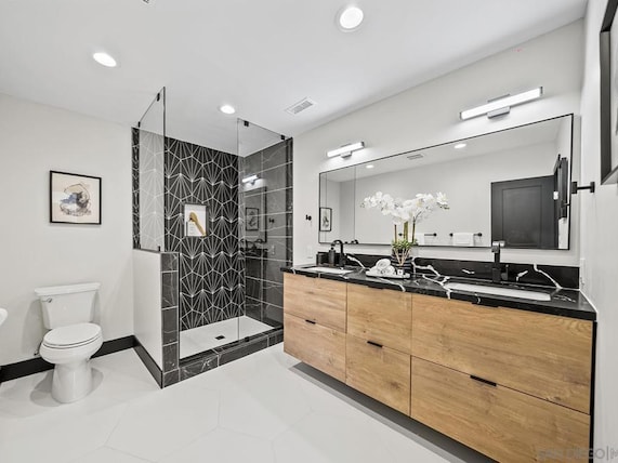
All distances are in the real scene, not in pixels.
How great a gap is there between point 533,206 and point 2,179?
4.13m

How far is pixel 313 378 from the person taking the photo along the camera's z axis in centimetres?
235

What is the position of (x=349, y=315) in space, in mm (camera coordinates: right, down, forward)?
(292, 632, 2005)

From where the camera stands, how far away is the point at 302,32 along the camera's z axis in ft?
5.40

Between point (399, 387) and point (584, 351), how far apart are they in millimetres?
939

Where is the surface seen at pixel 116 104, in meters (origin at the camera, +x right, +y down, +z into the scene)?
(-1.84, -1.21, 2.39)

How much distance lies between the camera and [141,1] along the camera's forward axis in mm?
1368

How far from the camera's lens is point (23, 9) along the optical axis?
138 cm

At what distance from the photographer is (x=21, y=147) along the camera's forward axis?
2207 mm

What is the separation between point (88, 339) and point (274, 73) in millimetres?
2558

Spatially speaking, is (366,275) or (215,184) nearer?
(366,275)

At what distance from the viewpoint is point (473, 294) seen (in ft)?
4.78

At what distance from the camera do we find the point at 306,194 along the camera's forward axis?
3.12 meters

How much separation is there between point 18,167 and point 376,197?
3.18 metres

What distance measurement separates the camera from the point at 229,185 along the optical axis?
3832 mm

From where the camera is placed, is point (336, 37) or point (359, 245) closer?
point (336, 37)

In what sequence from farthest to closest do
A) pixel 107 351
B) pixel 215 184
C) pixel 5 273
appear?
pixel 215 184
pixel 107 351
pixel 5 273

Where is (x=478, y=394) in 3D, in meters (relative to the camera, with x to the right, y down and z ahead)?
(0.88, 0.85, 1.43)

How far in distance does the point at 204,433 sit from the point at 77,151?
9.19 feet

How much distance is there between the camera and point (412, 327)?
5.48 feet

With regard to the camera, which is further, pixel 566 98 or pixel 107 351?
pixel 107 351

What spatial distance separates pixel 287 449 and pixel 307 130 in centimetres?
294

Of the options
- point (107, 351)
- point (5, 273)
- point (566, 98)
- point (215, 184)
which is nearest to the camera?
point (566, 98)
